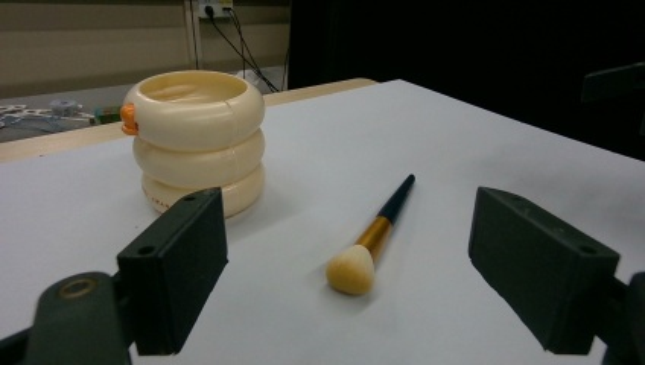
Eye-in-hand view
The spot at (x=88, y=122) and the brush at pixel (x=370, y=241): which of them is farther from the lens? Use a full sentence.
When the spot at (x=88, y=122) and the brush at pixel (x=370, y=241) are compared by camera distance, the farther is the spot at (x=88, y=122).
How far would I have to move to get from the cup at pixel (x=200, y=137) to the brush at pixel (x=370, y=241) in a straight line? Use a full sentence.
The real-world distance between the cup at pixel (x=200, y=137) and the brush at pixel (x=370, y=241) is approximately 14.4 cm.
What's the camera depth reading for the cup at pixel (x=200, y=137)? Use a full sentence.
Relative to the camera, the cup at pixel (x=200, y=137) sits at a depth of 22.7 cm.
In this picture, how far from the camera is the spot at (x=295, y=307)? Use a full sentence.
From where the picture was taken, the spot at (x=295, y=307) is about 21.5 cm away.
